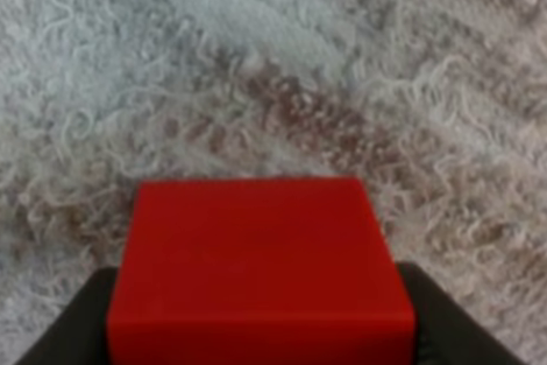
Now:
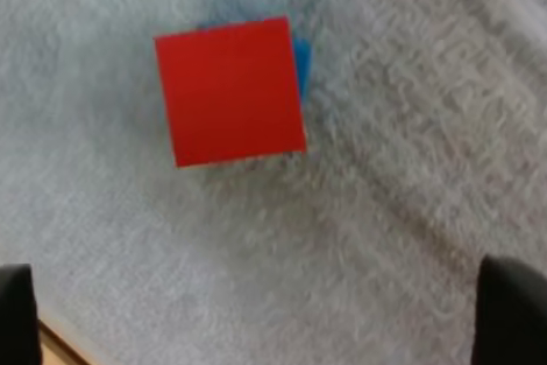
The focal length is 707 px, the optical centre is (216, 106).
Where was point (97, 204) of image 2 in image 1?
out of view
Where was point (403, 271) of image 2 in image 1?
out of view
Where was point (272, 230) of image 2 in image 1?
out of view
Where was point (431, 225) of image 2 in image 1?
out of view
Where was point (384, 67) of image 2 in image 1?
[36, 194]
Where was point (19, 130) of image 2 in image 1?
out of view
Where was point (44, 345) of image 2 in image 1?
out of view
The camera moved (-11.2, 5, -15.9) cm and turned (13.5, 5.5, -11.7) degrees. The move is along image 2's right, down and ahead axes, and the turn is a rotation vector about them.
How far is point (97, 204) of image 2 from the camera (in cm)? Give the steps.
In image 1: out of view, so can't triangulate
Estimated depth ≈ 28.5 cm
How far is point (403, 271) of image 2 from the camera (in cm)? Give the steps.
In image 1: out of view, so can't triangulate
Estimated depth ≈ 28.9 cm
